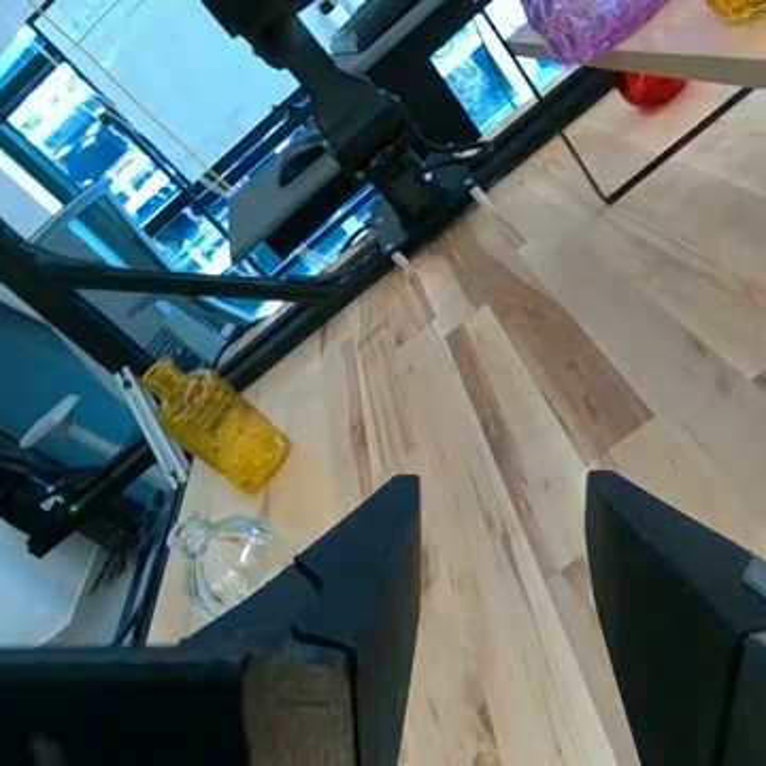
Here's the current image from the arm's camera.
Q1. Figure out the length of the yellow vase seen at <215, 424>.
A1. Roughly 0.134 m.

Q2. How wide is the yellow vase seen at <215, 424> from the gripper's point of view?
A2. Roughly 0.061 m.

